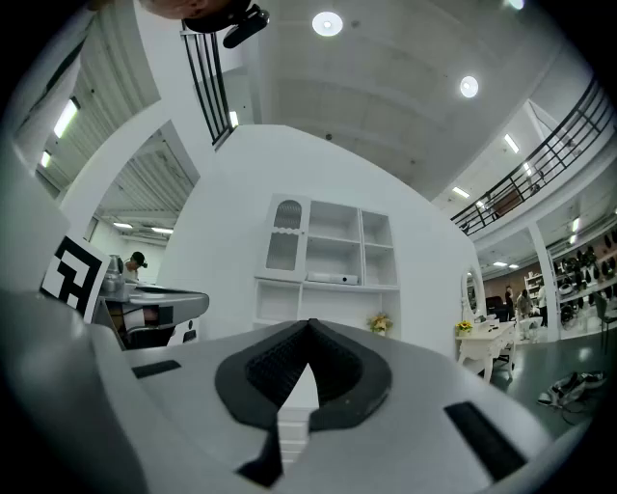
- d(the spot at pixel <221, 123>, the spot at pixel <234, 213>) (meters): 1.82
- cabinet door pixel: <286, 236>
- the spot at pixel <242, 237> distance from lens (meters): 1.18
